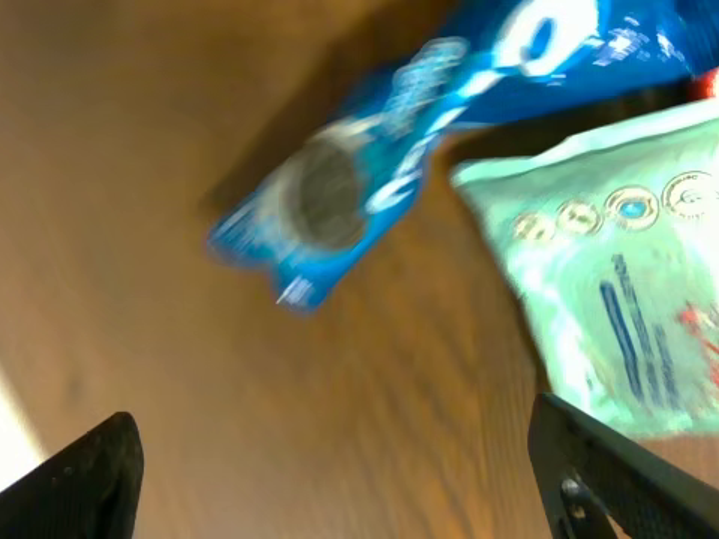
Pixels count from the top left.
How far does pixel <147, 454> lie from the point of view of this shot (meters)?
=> 0.344
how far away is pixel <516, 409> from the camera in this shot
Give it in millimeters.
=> 244
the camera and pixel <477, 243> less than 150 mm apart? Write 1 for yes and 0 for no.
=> 0
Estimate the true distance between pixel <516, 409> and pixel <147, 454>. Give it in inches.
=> 10.3
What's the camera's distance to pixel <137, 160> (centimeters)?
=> 23.7
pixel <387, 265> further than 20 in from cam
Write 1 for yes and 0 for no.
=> 0
